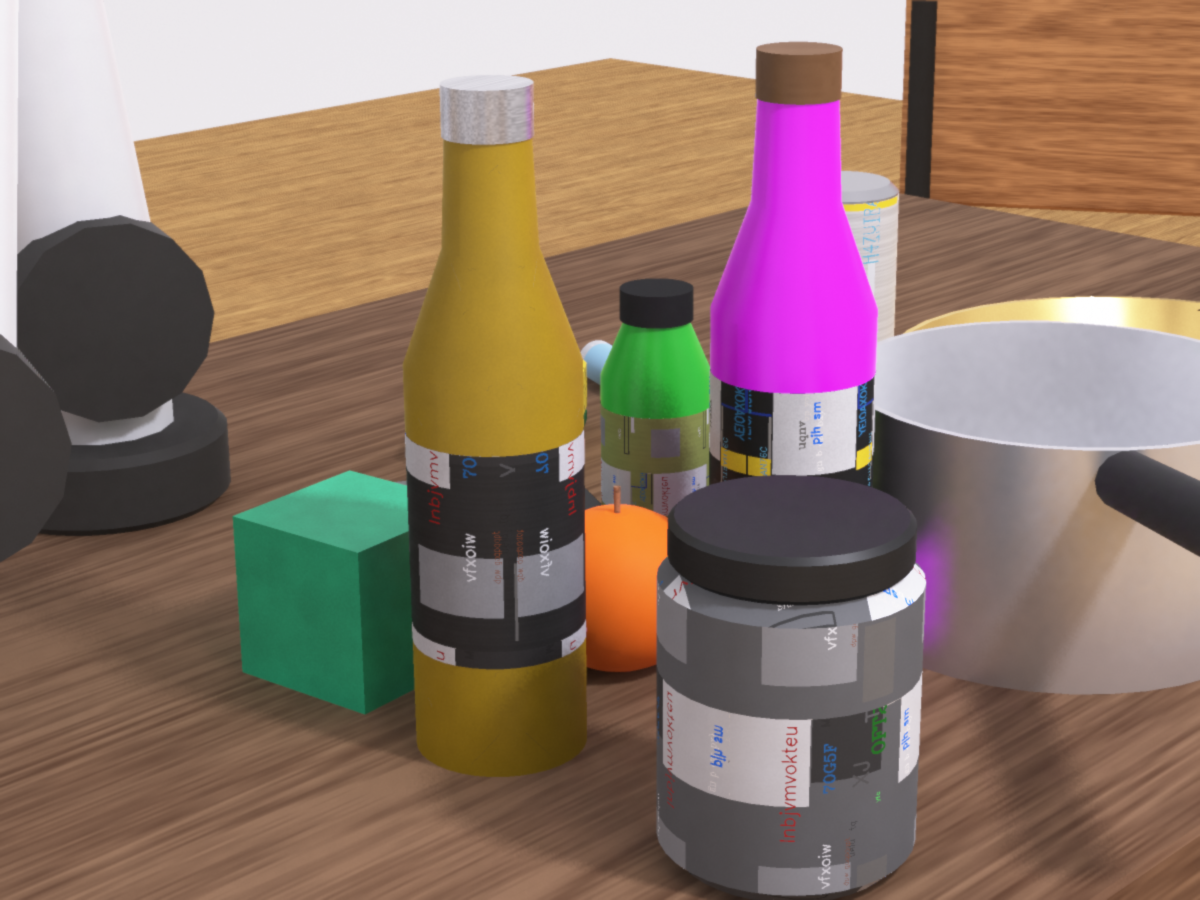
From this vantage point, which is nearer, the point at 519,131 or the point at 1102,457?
the point at 519,131

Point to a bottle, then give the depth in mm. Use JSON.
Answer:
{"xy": [495, 462], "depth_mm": 736}

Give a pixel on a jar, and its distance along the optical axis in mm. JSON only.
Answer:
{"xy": [788, 686], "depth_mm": 663}

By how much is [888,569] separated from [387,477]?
0.44 metres

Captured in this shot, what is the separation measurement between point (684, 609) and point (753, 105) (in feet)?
19.22

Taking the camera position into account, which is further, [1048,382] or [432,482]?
[1048,382]

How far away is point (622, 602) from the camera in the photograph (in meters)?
0.82

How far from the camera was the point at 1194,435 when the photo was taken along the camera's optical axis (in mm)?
936

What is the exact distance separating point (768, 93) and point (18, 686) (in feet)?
1.15

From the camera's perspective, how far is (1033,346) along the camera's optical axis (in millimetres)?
959

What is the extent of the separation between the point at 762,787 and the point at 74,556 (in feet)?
1.33

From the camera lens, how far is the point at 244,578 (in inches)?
33.11

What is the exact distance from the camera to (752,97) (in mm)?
6550

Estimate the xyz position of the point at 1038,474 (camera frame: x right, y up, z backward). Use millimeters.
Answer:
(155, -9, -805)

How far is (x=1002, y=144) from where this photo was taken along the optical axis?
2481 mm

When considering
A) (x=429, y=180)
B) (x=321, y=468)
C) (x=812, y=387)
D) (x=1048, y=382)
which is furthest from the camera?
(x=429, y=180)

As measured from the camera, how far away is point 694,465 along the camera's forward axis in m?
0.93

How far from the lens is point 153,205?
17.289ft

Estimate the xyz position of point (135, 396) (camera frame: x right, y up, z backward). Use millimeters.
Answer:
(-201, 23, -987)
